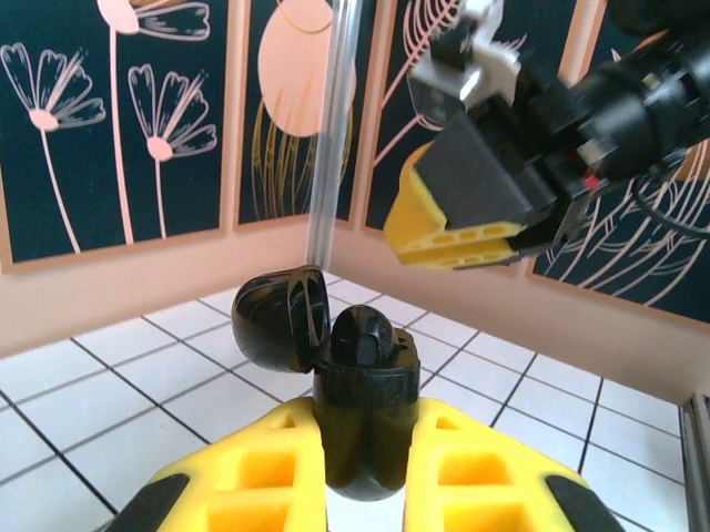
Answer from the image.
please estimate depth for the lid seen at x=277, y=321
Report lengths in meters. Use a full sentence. Measured from the camera, the lid seen at x=277, y=321 is 0.079 m away.
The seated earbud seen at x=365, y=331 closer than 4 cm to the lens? nope
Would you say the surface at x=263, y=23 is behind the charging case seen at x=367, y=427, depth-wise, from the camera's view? yep
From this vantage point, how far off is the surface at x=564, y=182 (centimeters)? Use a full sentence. The camera sees the surface at x=564, y=182 at a depth of 18.7 cm.
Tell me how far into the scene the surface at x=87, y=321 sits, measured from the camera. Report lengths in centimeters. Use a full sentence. In camera coordinates, the surface at x=87, y=321 has a depth of 60.5 cm.
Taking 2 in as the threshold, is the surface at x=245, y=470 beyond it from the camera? yep
